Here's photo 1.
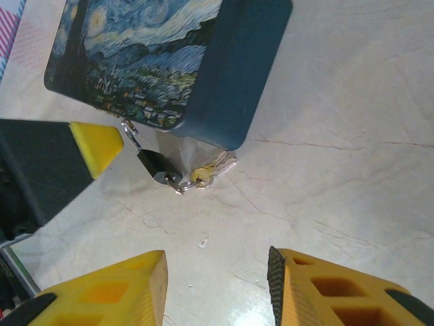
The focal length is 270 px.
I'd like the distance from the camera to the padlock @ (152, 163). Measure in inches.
I'd say 8.3 in.
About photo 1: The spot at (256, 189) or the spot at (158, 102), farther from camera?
That's the spot at (256, 189).
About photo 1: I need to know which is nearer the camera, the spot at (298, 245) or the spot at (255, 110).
The spot at (298, 245) is in front.
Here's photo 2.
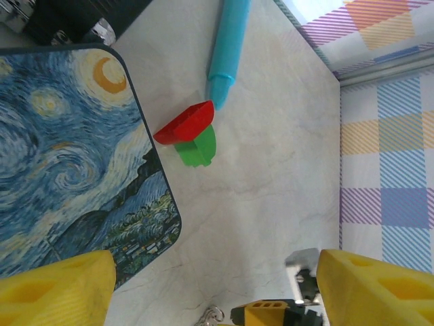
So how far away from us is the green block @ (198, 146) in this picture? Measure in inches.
About 10.1 in from the camera.
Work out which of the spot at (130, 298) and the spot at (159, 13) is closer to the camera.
The spot at (130, 298), it seems.
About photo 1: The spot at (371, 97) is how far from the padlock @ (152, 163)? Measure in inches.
My estimate is 6.2 in.
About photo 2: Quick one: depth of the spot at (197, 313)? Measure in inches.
Maybe 11.1 in.
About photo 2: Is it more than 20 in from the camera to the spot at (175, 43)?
no
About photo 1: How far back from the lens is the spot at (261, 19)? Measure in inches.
I'd say 6.5 in.
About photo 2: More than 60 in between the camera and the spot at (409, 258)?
no
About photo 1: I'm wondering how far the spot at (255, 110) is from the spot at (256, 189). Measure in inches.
It comes to 2.3 in.
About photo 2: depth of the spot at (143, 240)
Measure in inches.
It's roughly 6.2 in from the lens.
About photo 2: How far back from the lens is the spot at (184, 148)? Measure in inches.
Roughly 10.5 in from the viewpoint.
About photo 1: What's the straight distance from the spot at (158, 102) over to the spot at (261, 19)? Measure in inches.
Around 3.3 in.
